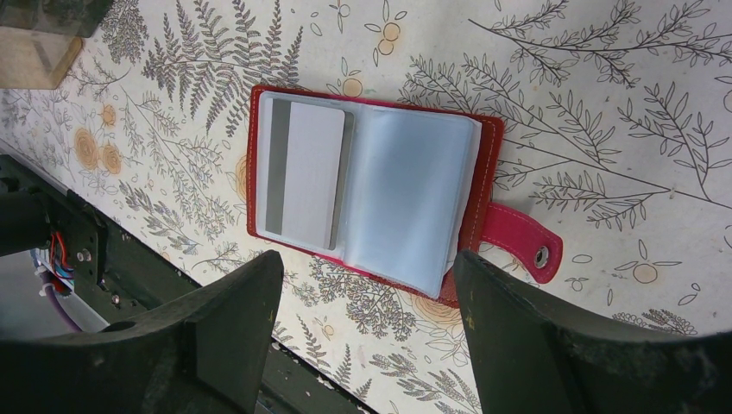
Query: From the camera, how far is the point at <322, 141> in mm?
Result: Around 217 millimetres.
Query: does the point at <463, 345> sit closer to the lens than the point at <573, 70> does
Result: Nope.
Query: Measure how much further back the point at <135, 250> is relative to the point at <577, 357>. Report lengths in mm.
Result: Around 290 millimetres.
Query: The point at <596, 47> or the point at <112, 332>, which one's closer?
Result: The point at <112, 332>.
